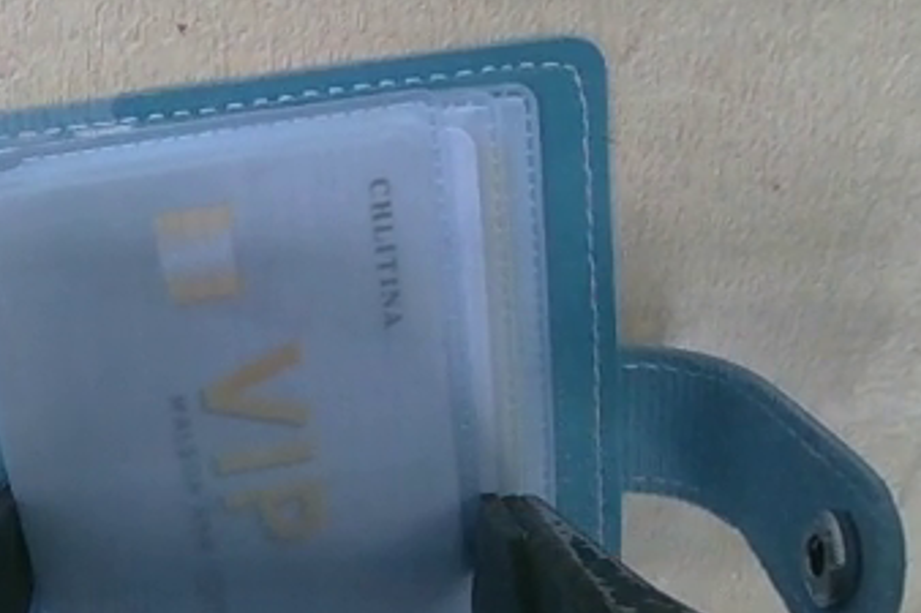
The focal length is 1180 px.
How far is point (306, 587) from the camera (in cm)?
14.5
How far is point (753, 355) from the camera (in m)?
0.16
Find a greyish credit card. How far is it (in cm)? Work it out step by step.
Pixel: (211, 273)
Edge pixels: (20, 503), (456, 423)
Span in the image = sqrt((456 - 20)^2 + (503 - 423)^2) = 443 px
Real span ≈ 5.2 cm
Distance = focal length * real span / span in the image = 1180 * 5.2 / 443 = 13.9 cm
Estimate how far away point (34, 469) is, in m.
0.14
